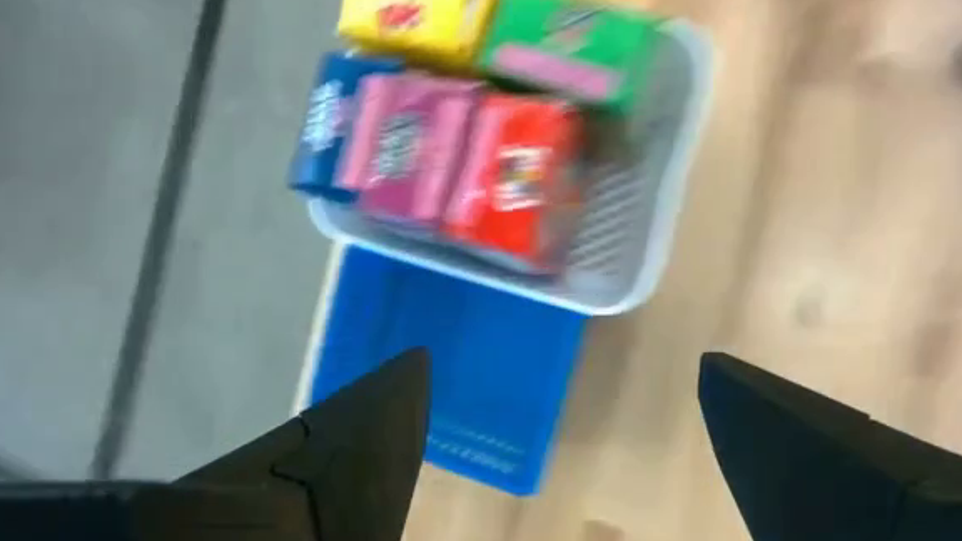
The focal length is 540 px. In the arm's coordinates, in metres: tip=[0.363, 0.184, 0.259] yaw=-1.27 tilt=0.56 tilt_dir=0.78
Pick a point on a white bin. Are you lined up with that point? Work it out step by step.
White bin: at (657, 257)
Where the gripper would land: (642, 359)
Error right in the picture ≈ 0.014 m
Error up in the picture ≈ 0.049 m
Picture right, in the arm's axes = (cos(yaw), sin(yaw)) = (cos(-1.27), sin(-1.27)) = (0.296, -0.955)
Picture up, in the arm's axes = (-sin(yaw), cos(yaw)) = (0.955, 0.296)
Move = error right · picture right + error up · picture up = 0.014 · (0.296, -0.955) + 0.049 · (0.955, 0.296) = (0.051, 0.001) m
New position = tip + move = (0.363, 0.184) + (0.051, 0.001) = (0.414, 0.185) m
Distance to move = √(0.051² + 0.001²) = 0.051 m
Lined up (within 0.02 m)? 0.051 ≥ 0.02, so no
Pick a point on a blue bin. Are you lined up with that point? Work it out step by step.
Blue bin: at (446, 364)
Where the gripper would land: (642, 359)
Error right in the picture ≈ -0.130 m
Error up in the picture ≈ -0.004 m
Picture right, in the arm's axes = (cos(yaw), sin(yaw)) = (cos(-1.27), sin(-1.27)) = (0.296, -0.955)
Picture up, in the arm's axes = (-sin(yaw), cos(yaw)) = (0.955, 0.296)
Move = error right · picture right + error up · picture up = -0.130 · (0.296, -0.955) + (-0.004) · (0.955, 0.296) = (-0.042, 0.123) m
New position = tip + move = (0.363, 0.184) + (-0.042, 0.123) = (0.321, 0.307) m
Distance to move = √((-0.042)² + 0.123²) = 0.130 m
Lined up (within 0.02 m)? 0.130 ≥ 0.02, so no
